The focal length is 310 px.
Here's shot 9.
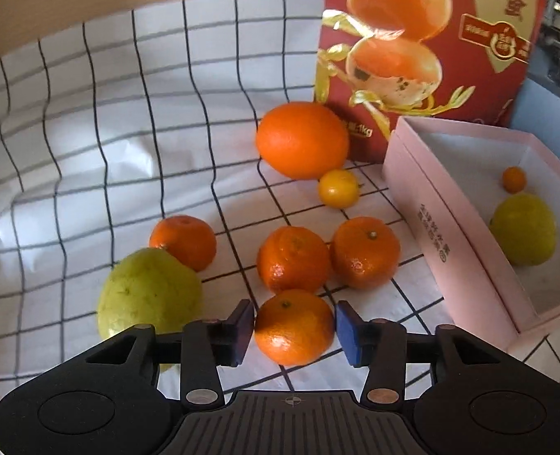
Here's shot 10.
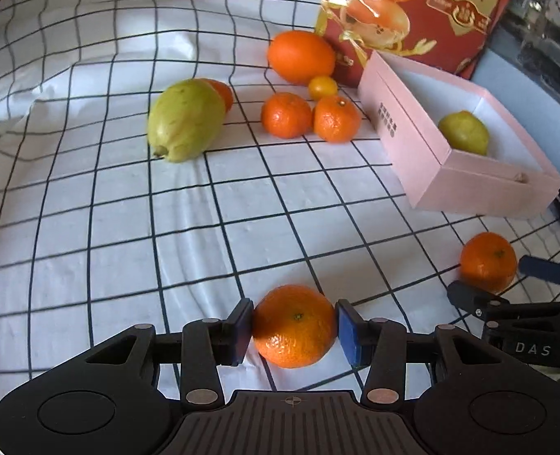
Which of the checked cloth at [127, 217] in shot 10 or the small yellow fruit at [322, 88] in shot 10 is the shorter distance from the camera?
the checked cloth
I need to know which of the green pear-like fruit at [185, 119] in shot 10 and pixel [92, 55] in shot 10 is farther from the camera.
pixel [92, 55] in shot 10
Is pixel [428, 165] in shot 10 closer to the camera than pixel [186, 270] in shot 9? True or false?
false
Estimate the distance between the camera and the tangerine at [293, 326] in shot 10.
approximately 126 millimetres
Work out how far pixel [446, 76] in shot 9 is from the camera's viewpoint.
approximately 221 millimetres
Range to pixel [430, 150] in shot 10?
approximately 216 millimetres
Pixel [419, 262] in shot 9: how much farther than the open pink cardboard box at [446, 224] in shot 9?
approximately 32 millimetres
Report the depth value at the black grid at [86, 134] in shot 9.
approximately 202 millimetres
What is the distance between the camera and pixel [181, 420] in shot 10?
approximately 53 millimetres
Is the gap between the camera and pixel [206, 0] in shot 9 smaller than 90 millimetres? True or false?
false
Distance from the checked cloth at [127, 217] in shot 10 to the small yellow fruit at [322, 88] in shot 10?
approximately 235 millimetres
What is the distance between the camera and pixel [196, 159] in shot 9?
approximately 246 millimetres
